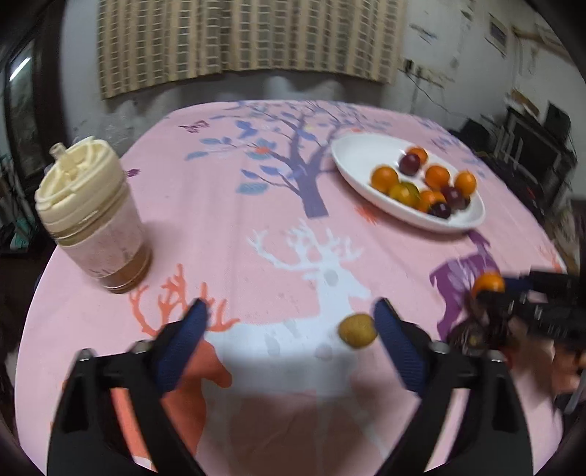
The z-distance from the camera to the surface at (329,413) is 0.11 metres.
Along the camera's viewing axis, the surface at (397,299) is 0.18 metres out.
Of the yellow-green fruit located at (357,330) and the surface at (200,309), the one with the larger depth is the yellow-green fruit located at (357,330).
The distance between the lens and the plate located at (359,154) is 0.34 metres.
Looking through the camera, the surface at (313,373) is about 0.13 metres away.
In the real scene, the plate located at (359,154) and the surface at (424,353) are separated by 0.34 metres, point to point.
